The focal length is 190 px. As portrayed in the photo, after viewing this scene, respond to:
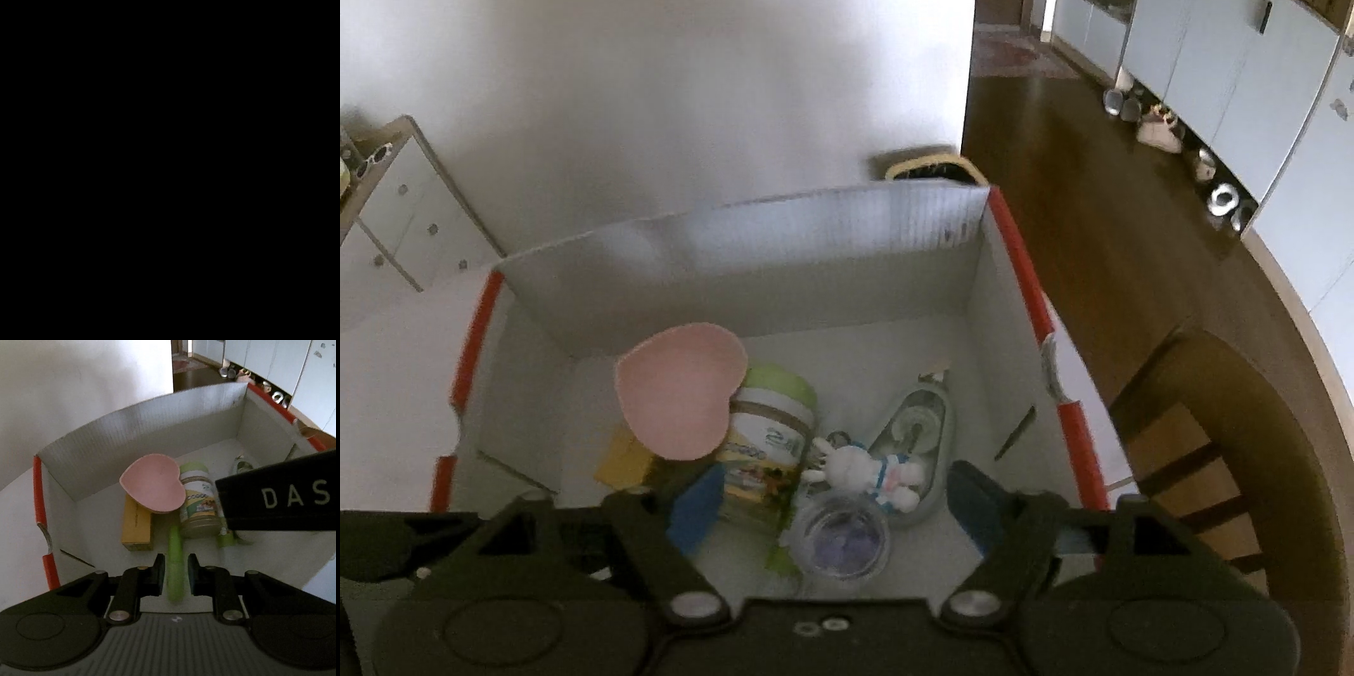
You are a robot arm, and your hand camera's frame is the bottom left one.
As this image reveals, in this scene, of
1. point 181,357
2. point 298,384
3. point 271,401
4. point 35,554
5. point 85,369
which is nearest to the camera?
point 271,401

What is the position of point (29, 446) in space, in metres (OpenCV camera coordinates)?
(-0.736, -0.325, 0.795)

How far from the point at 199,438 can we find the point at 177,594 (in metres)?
0.207

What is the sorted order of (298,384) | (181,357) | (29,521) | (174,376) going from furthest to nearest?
(181,357) > (174,376) > (298,384) > (29,521)

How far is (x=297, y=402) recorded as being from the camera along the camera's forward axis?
4.357 feet

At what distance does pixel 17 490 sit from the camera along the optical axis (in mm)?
282

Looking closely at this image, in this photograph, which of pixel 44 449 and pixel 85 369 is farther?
pixel 85 369

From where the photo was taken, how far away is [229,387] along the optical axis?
202 mm

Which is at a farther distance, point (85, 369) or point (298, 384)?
point (298, 384)

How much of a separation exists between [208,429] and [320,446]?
0.505 ft

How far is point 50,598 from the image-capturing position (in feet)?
0.203

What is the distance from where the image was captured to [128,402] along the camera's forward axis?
0.961 m

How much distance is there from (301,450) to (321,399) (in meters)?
1.693

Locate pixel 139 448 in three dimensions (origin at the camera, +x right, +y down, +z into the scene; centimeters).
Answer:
(-3.6, -7.3, 23.1)

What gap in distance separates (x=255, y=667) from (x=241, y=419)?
29.8 centimetres

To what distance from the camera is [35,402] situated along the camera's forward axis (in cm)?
64.6

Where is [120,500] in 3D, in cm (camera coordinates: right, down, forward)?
(-6.3, -1.0, 25.1)

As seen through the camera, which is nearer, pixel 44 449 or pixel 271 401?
pixel 44 449

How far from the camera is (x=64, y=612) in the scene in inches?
2.20

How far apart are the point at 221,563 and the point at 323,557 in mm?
115

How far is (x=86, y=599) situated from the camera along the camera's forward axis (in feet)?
0.219

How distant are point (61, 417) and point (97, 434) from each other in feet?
2.812

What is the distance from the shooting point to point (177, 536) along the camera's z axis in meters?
0.210
